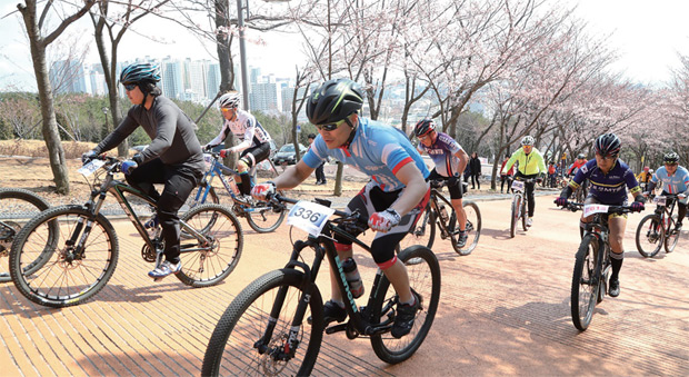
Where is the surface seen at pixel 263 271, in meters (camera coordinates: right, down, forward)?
(-0.97, 1.01, 5.29)

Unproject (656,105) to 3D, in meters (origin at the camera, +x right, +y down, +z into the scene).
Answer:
(24.02, -6.42, 33.69)

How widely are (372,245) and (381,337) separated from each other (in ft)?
2.31

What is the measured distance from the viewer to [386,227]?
2365mm

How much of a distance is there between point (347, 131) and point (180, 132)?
211cm

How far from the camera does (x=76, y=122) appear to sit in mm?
39594

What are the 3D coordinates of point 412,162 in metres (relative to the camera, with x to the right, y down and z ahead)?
(0.43, -0.16, 2.75)

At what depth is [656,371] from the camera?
337cm

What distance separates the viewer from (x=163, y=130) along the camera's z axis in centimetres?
382

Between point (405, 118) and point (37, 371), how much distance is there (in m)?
15.3

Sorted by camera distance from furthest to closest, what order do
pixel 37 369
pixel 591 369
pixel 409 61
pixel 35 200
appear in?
pixel 409 61, pixel 35 200, pixel 591 369, pixel 37 369

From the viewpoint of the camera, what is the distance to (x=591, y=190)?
17.0 feet

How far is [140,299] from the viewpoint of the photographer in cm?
412

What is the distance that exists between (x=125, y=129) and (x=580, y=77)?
998 inches

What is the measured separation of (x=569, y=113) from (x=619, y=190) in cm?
2756

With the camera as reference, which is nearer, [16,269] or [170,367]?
[170,367]

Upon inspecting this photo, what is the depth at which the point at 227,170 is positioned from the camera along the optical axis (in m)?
6.90

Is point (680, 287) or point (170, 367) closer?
point (170, 367)

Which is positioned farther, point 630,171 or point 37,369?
point 630,171

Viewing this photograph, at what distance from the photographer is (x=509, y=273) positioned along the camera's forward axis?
19.9 feet

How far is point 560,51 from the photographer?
71.2 feet

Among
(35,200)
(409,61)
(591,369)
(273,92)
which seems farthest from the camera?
(273,92)

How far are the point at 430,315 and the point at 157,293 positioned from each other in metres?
2.68
